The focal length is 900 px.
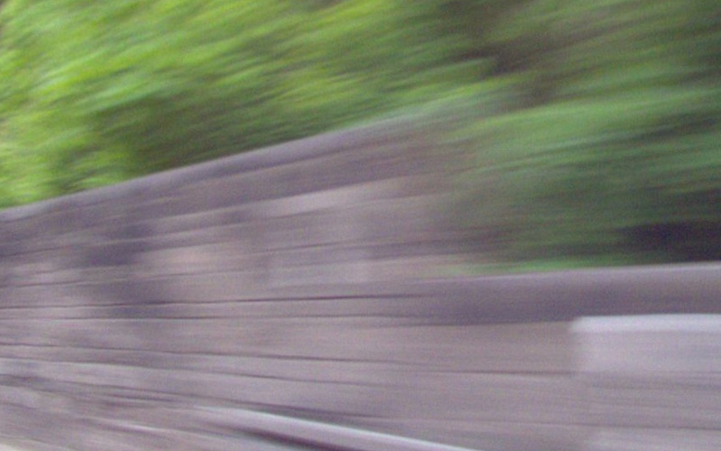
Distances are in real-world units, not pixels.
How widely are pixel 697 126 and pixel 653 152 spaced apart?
1.66 feet

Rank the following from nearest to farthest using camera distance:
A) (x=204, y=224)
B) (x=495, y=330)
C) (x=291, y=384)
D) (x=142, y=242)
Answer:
(x=495, y=330), (x=291, y=384), (x=204, y=224), (x=142, y=242)

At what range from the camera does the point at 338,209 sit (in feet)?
19.1

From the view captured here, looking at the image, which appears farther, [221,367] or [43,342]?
[43,342]

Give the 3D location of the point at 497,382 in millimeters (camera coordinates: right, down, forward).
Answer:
(752, 828, 4790)

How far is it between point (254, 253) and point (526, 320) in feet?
7.93

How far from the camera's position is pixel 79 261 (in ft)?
29.3

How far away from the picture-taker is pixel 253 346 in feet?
21.1

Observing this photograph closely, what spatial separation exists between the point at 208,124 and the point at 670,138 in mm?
7470

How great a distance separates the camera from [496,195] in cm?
525

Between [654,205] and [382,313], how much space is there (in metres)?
2.21

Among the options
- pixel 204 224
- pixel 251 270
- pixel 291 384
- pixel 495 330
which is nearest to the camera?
pixel 495 330

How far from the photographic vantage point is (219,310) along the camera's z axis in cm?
681

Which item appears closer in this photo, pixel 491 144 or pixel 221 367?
pixel 491 144

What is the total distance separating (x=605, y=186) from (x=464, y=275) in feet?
6.71

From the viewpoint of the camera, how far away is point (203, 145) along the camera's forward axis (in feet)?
39.3

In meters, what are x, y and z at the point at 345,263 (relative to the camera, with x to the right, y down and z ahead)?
(-0.08, 0.23, 5.65)

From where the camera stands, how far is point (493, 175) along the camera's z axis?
17.6ft

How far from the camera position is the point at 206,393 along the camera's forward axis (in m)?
6.78

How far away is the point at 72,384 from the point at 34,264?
166 cm

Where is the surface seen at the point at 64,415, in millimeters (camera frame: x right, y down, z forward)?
(-2711, 1738, 8764)

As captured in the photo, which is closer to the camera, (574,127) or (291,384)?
(291,384)

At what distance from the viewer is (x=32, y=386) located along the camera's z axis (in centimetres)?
951
